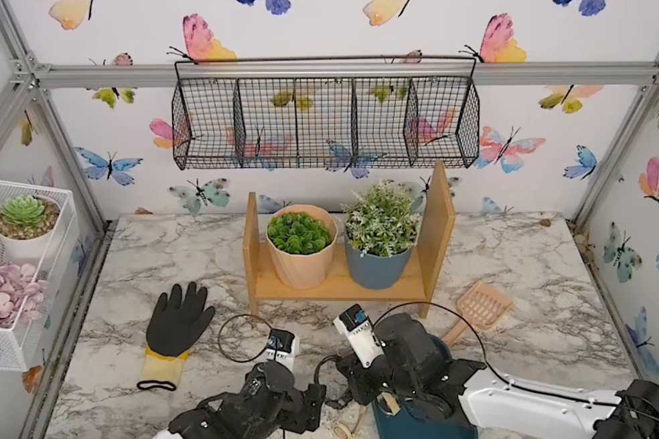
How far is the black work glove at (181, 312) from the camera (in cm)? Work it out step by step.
Real size ≈ 12.8 cm
Endpoints: (150, 319), (212, 305)
Apparent size = √((212 − 150)² + (319 − 305)²) = 64 px
Focal length ≈ 500 px
Depth = focal length × real size ÷ apparent size = 500 × 12.8 ÷ 64 = 100.0 cm
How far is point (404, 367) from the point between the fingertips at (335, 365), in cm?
20.0
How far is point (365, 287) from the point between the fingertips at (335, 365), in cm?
20.4
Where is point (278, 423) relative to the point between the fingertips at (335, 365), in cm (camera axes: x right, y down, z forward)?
-8.5, 4.7, -18.1
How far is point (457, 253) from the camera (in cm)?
117.0
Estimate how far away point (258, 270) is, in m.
1.036
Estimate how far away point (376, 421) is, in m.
0.852
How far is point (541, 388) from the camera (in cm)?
56.2
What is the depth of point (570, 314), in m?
1.065
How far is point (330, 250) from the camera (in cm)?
92.8
